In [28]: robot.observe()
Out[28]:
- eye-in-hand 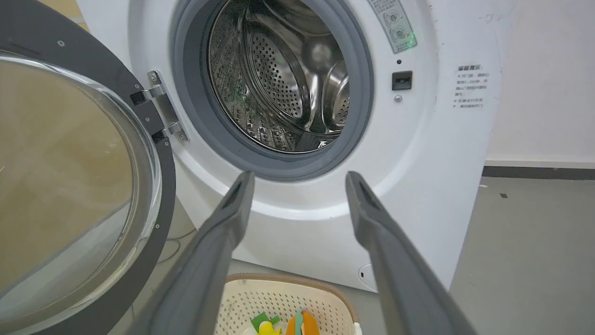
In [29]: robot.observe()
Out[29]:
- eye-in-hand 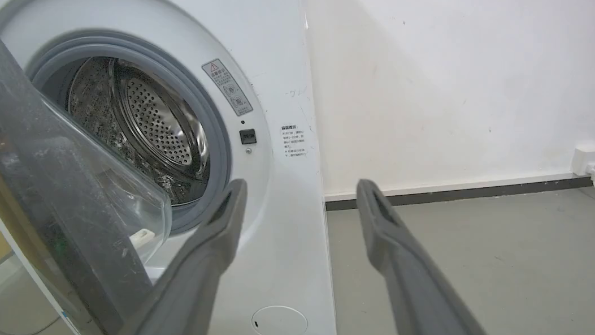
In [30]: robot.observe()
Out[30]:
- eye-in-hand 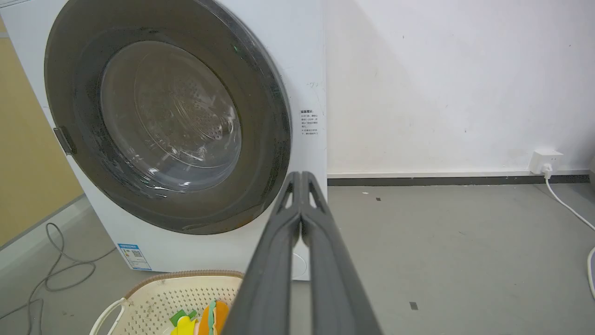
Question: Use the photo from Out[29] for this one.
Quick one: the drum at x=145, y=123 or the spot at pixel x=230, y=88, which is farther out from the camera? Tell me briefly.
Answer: That would be the drum at x=145, y=123.

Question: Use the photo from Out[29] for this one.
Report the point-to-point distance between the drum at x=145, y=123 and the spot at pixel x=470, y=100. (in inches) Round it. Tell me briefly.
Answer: Roughly 38 in in a straight line.

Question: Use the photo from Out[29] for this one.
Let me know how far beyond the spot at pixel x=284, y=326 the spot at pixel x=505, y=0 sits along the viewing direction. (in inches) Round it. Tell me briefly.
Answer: About 7 in.

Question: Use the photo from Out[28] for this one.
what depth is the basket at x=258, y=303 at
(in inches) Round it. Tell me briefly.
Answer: Maybe 19 in.

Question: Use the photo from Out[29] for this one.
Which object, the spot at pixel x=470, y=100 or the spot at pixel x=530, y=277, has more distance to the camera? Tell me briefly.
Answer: I think the spot at pixel x=470, y=100.

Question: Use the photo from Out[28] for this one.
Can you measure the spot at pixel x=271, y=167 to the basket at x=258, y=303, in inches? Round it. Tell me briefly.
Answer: About 12 in.

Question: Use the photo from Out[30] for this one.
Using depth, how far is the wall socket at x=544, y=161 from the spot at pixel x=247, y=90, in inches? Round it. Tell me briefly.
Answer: It comes to 46 in.

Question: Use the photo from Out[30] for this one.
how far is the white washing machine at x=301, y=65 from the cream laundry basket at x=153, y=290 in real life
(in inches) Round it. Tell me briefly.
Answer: Approximately 23 in.

